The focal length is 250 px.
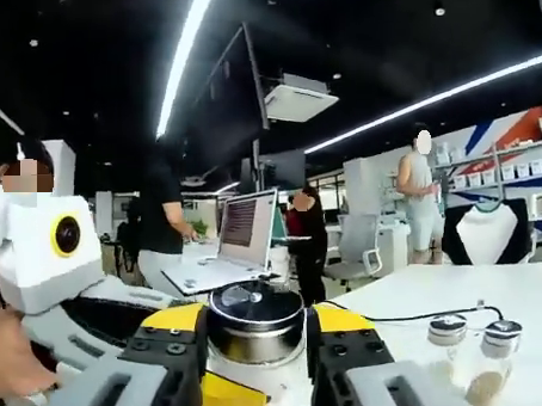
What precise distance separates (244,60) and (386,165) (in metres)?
5.793

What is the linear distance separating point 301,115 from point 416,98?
2174 mm

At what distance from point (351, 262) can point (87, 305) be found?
2.466 metres

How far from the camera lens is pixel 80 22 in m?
1.501

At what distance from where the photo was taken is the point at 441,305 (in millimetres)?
523

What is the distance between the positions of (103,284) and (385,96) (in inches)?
173.62

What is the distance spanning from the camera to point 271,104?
10.352 ft

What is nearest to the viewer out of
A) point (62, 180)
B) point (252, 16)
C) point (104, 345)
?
point (104, 345)

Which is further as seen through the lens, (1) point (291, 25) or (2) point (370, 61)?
(2) point (370, 61)

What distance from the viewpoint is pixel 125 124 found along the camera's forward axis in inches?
152.85

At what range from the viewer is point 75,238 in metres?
0.118

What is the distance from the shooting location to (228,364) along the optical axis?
93mm

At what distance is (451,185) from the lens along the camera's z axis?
4.167 m

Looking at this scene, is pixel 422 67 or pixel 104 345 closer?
pixel 104 345

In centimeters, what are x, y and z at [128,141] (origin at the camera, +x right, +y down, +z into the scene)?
(-295.3, -126.6, 451.9)

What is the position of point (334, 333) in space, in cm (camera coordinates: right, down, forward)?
(2.3, 4.7, 7.9)

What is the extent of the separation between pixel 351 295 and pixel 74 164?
18.607 ft

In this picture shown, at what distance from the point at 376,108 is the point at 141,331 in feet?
15.523

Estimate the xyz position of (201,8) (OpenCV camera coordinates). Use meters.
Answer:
(-0.500, -1.445, 1.411)

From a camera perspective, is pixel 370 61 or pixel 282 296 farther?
pixel 370 61

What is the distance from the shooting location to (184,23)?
5.083 ft

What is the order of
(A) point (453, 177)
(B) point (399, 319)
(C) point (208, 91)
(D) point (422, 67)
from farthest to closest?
1. (A) point (453, 177)
2. (D) point (422, 67)
3. (C) point (208, 91)
4. (B) point (399, 319)

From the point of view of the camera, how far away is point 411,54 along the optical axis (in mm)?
2515
